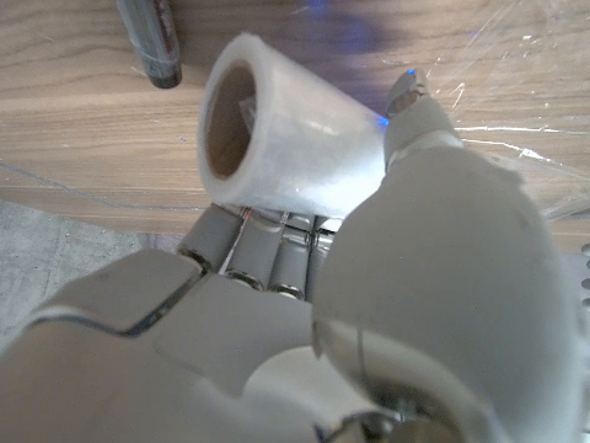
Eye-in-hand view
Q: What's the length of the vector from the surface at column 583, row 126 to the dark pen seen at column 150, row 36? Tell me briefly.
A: Somewhere around 26.5 centimeters.
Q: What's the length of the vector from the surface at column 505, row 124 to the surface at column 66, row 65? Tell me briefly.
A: Somewhere around 28.8 centimeters.
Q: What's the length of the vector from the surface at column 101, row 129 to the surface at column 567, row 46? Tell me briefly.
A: Somewhere around 32.0 centimeters.
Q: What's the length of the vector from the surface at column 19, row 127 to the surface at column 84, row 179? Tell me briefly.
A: Somewhere around 12.7 centimeters.
